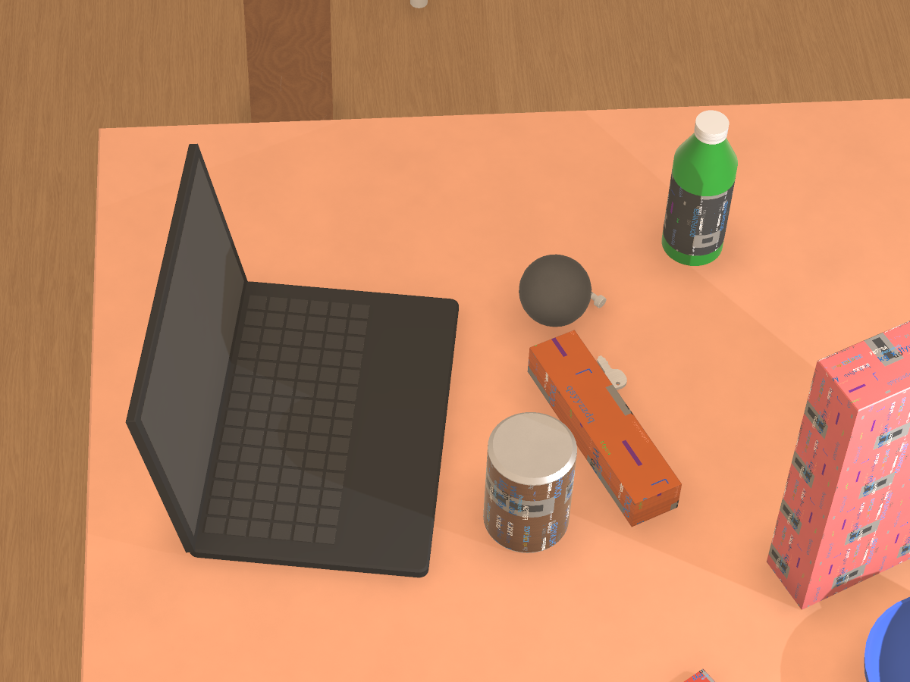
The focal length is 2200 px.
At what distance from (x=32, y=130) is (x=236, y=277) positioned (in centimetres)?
141.0

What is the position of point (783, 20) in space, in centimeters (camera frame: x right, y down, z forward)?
(52.5, -51.3, 352.0)

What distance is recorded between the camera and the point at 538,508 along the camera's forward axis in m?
1.825

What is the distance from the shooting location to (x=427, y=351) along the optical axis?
78.75 inches

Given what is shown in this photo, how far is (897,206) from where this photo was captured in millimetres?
2141

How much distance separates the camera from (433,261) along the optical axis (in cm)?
208.3

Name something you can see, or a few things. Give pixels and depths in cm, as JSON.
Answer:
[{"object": "laptop", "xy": [289, 407], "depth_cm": 195.6}, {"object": "box", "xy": [604, 428], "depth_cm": 192.0}]

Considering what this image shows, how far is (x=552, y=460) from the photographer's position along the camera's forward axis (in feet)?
5.933

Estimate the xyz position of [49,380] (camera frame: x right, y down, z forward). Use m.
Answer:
(-0.558, 0.054, 3.036)

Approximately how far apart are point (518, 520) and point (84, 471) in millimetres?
1230

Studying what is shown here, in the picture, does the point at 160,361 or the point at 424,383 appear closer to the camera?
the point at 160,361

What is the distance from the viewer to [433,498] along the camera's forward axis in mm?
1900

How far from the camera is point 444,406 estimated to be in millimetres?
1962

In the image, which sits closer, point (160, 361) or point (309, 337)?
point (160, 361)

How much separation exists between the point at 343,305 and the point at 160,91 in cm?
144.3

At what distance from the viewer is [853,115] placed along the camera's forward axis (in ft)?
7.272

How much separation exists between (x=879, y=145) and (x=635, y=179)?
0.252 m
